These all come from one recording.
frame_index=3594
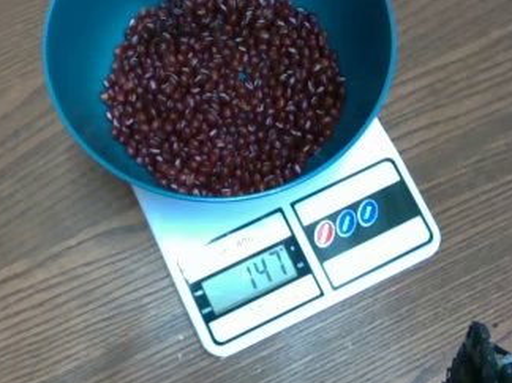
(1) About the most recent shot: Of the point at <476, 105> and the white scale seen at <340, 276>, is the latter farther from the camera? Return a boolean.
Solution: False
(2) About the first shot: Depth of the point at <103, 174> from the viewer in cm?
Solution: 32 centimetres.
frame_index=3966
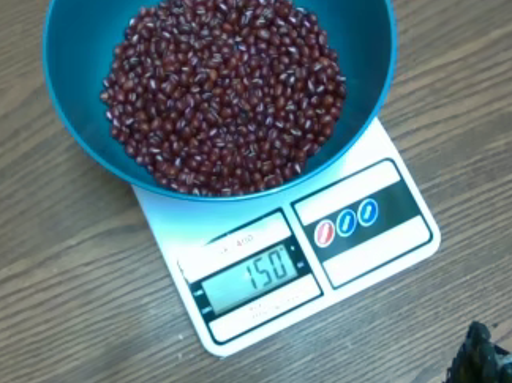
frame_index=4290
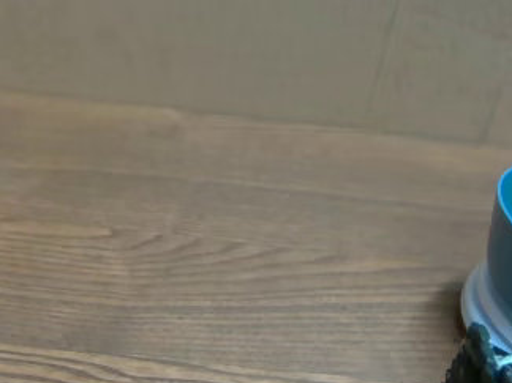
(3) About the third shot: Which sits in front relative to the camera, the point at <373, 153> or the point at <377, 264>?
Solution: the point at <377, 264>
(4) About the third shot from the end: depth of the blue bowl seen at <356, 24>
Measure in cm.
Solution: It's 27 centimetres away.
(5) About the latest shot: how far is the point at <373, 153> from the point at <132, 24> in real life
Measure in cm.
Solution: Roughly 30 centimetres.
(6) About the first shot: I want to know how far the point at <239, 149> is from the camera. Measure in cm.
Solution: The depth is 28 centimetres.
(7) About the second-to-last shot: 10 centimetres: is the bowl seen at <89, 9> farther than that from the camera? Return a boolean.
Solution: True
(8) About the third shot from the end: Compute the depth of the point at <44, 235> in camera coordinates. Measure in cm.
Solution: Approximately 31 centimetres.
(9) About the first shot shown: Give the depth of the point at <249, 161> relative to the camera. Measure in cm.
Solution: It's about 28 centimetres away.
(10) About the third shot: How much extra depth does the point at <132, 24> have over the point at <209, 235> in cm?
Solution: That's about 16 centimetres.
